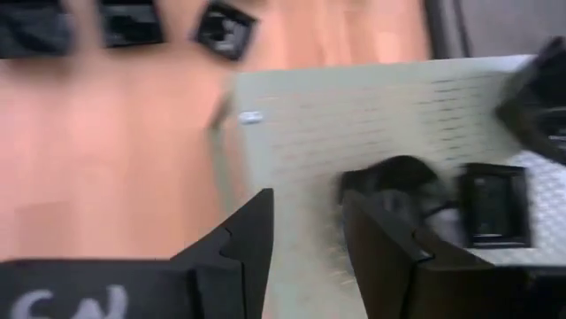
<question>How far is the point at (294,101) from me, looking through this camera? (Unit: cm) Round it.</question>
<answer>Looks like 19 cm.</answer>
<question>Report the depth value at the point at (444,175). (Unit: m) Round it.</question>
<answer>About 0.23 m.</answer>
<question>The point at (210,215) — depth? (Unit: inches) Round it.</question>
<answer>Its depth is about 12 in.</answer>
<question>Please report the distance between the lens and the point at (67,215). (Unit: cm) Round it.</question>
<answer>The point at (67,215) sits about 27 cm away.</answer>
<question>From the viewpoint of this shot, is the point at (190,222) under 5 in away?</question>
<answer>No.</answer>
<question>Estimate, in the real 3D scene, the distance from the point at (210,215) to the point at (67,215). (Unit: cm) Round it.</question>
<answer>My estimate is 13 cm.</answer>
